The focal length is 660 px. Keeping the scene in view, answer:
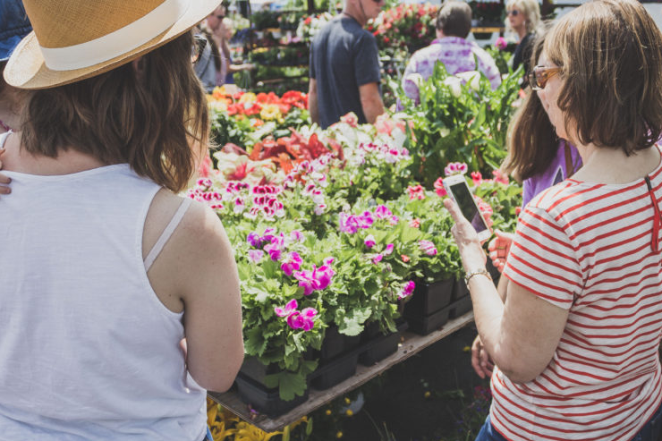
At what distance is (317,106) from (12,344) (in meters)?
3.83

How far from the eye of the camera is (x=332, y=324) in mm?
2006

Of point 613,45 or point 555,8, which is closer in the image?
point 613,45

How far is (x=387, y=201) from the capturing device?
2848mm

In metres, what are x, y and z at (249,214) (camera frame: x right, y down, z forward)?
(-0.29, -0.02, 2.34)

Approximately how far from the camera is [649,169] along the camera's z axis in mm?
1321

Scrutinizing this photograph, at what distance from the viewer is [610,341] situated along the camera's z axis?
131 cm

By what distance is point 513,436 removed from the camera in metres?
1.41

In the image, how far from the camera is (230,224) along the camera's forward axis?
7.89 feet

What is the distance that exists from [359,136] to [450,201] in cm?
151

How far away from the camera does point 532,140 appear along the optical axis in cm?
181

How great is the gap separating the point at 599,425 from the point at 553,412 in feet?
0.34

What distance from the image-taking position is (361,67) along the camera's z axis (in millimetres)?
4278

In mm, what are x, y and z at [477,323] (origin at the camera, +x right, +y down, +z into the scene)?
(326, 230, 1493)

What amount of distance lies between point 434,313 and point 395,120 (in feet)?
4.40

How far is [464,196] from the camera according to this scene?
1806mm

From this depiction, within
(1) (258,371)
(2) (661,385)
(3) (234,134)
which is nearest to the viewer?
(2) (661,385)

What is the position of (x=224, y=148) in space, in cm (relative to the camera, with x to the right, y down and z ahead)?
(-53, -36, 332)

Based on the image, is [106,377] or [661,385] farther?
[661,385]

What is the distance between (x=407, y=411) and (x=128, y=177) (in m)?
2.49

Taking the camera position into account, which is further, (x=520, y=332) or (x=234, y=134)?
(x=234, y=134)

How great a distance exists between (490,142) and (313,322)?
5.32ft

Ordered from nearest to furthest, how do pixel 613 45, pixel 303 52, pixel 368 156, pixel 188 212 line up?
pixel 188 212 → pixel 613 45 → pixel 368 156 → pixel 303 52
